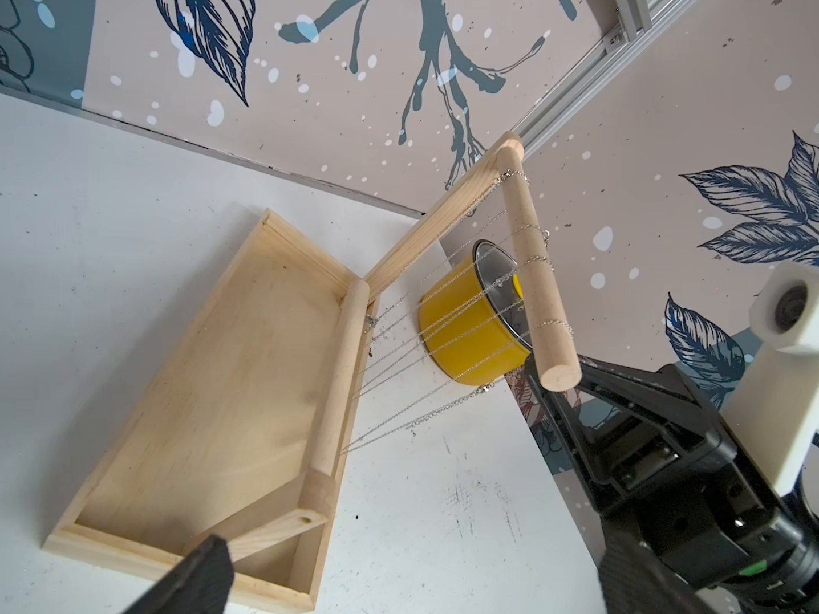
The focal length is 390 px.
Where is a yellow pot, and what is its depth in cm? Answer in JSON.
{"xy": [465, 336], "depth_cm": 49.2}
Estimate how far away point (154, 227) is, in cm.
33.8
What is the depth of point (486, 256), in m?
0.51
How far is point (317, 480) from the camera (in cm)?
16.5
